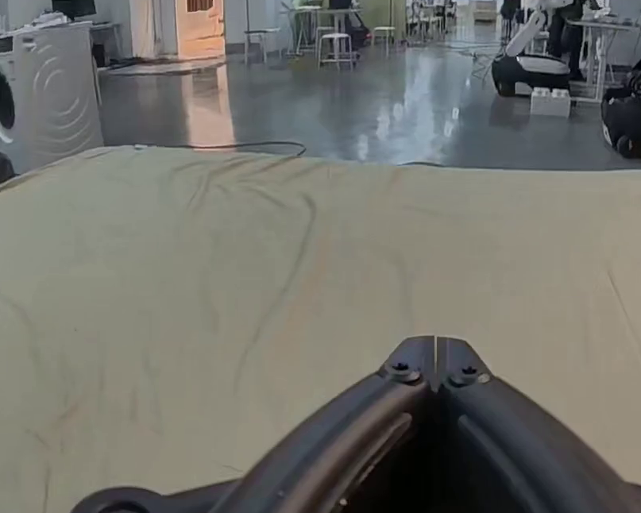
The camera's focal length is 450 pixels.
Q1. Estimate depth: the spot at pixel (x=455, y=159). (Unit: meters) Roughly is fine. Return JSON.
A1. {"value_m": 2.4}

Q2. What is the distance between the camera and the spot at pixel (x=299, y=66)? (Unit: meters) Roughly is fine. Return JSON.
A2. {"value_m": 5.5}

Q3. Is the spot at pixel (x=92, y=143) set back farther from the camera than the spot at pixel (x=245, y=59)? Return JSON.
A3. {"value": false}

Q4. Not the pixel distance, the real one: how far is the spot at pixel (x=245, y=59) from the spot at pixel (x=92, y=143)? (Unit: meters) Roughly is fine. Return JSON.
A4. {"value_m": 4.2}

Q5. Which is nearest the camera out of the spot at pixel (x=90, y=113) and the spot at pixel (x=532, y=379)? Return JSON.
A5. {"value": "spot at pixel (x=532, y=379)"}

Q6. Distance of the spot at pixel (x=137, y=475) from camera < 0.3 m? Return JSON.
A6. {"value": false}

